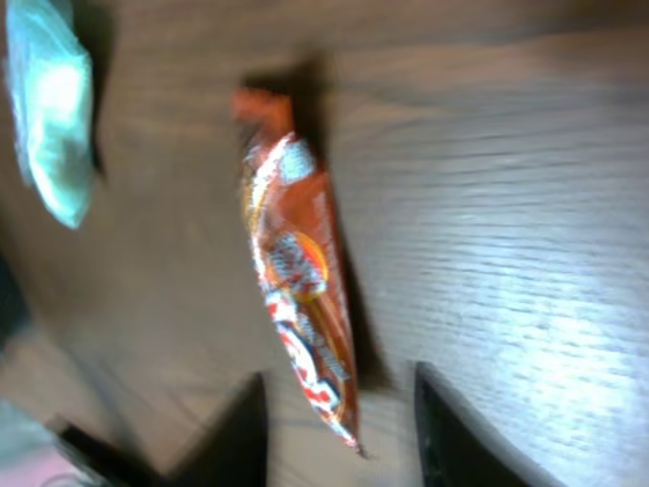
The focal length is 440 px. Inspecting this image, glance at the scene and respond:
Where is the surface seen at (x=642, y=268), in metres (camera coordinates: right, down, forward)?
(0.102, 0.008, 0.138)

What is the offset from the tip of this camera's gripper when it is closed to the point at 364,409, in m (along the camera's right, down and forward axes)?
(0.021, 0.058, 0.149)

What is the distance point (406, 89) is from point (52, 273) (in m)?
0.397

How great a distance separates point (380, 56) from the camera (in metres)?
0.157

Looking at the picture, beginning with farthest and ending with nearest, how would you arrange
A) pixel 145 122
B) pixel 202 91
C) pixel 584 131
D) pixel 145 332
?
pixel 145 332
pixel 145 122
pixel 202 91
pixel 584 131

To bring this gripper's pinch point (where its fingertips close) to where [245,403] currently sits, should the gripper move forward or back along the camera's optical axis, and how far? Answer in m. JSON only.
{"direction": "back", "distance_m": 0.018}

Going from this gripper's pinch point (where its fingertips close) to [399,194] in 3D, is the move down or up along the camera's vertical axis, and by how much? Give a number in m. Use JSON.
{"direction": "up", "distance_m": 0.054}

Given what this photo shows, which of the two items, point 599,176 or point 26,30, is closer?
point 599,176

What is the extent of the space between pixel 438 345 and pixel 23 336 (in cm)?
53.4

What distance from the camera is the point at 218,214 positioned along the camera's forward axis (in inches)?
9.59

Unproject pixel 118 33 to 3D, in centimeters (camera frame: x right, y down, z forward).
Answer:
(-10.8, -11.0, 22.8)

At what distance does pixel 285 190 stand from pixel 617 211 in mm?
117

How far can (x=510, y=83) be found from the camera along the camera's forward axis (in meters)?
0.137

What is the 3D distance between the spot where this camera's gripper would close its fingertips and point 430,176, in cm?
10.1

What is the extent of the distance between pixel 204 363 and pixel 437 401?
27.9cm

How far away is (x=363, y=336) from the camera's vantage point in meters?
0.221

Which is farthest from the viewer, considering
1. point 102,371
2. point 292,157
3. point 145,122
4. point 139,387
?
point 102,371

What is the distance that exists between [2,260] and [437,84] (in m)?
0.520

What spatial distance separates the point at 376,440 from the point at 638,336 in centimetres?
15.1

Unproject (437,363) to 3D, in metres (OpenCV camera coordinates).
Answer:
(0.052, 0.055, 0.201)

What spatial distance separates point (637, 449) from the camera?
16.4 cm

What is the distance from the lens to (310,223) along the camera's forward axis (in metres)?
0.186

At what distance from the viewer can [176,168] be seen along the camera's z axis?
0.248 m

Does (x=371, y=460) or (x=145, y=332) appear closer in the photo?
(x=371, y=460)

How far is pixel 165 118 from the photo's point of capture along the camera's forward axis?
9.25 inches

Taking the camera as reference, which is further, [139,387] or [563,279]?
[139,387]

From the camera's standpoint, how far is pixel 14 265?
1.538 ft
